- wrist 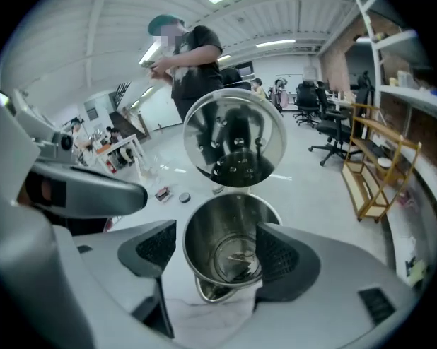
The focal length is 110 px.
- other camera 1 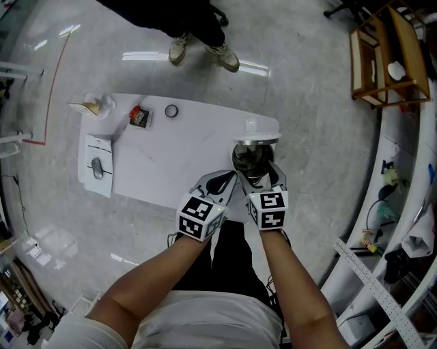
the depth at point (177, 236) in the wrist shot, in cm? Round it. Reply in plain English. It's roughly 37cm from the lens.
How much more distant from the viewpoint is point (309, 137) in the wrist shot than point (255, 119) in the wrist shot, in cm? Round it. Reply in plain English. Point (309, 137) in the wrist shot is farther by 157cm.
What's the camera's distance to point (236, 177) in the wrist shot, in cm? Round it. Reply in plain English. Point (236, 177) in the wrist shot sits about 14cm away.
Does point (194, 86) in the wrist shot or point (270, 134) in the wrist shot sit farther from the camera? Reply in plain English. The farther one is point (194, 86) in the wrist shot.
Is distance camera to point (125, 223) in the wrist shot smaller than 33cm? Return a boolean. false
